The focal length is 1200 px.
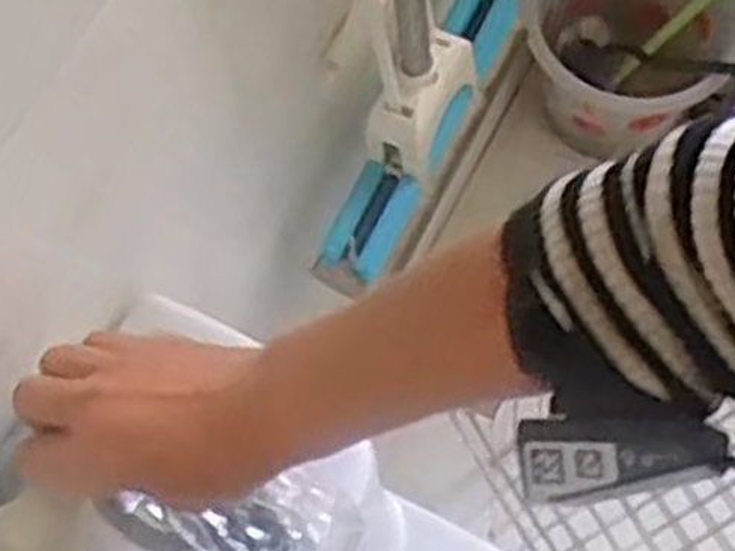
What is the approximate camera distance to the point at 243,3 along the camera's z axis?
2.523 ft

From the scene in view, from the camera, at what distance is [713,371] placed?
38.9 cm

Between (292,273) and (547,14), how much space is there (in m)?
0.642

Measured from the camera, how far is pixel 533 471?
42.5 cm

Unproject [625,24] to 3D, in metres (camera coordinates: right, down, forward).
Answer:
(0.306, -0.298, 1.407)

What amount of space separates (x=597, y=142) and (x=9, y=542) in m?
1.006

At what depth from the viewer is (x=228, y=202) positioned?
34.24 inches

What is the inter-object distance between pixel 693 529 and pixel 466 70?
0.689 metres

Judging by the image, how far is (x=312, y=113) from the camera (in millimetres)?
869

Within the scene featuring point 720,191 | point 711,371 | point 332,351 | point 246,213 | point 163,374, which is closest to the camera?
point 720,191

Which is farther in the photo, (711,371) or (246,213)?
(246,213)

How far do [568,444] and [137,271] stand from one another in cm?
49.0

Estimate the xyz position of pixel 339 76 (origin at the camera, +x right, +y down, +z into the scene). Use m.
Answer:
(-0.020, -0.142, 0.856)

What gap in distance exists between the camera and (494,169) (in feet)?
4.758

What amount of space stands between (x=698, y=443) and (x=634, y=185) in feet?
0.299

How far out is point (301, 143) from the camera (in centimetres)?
88.1

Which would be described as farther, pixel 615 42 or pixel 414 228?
pixel 615 42

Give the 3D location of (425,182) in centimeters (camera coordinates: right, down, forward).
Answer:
(4.5, -7.2, 93.2)

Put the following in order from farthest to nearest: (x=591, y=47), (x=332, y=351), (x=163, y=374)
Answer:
(x=591, y=47), (x=163, y=374), (x=332, y=351)

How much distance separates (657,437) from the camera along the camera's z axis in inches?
15.87

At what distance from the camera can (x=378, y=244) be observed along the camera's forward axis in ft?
3.006

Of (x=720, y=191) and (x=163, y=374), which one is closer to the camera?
(x=720, y=191)

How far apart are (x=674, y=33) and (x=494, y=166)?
262 mm
